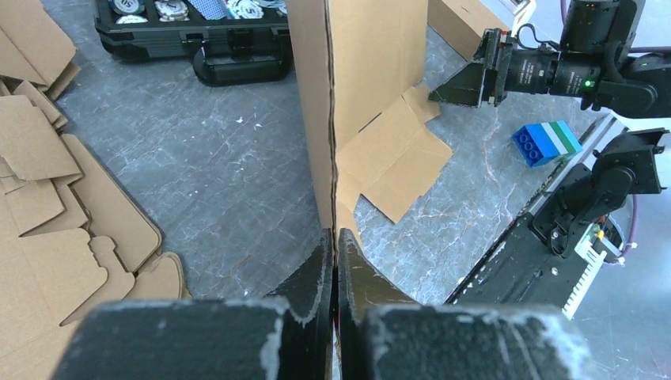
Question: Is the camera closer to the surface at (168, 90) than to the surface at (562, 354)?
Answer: No

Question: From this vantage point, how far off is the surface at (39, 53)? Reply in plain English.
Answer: The surface at (39, 53) has a depth from the camera of 0.379 m.

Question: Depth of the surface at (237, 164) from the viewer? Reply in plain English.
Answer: The camera is separated from the surface at (237, 164) by 0.429 m.

